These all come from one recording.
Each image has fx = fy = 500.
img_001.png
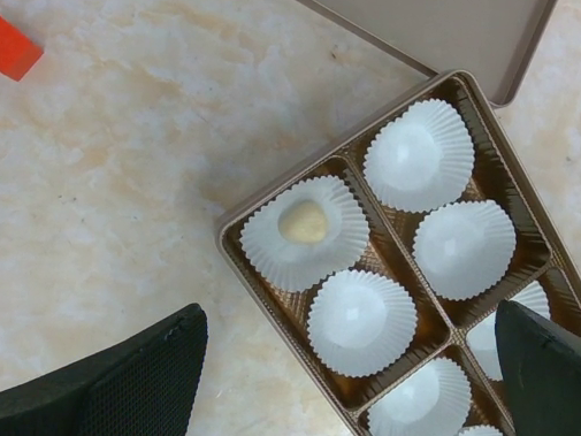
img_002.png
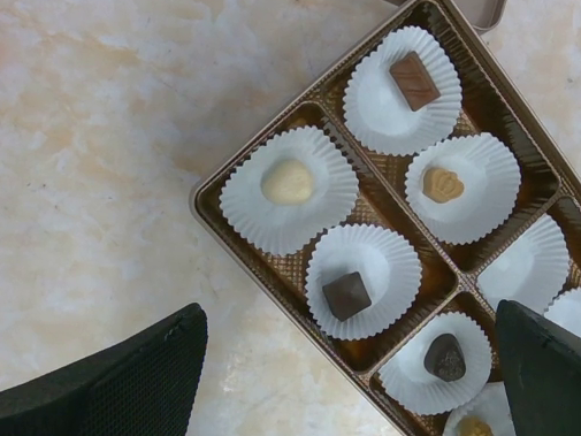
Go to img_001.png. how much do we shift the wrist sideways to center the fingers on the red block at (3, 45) Left by 7.9 inches.
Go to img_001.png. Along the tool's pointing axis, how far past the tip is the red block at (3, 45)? 7.5 inches.
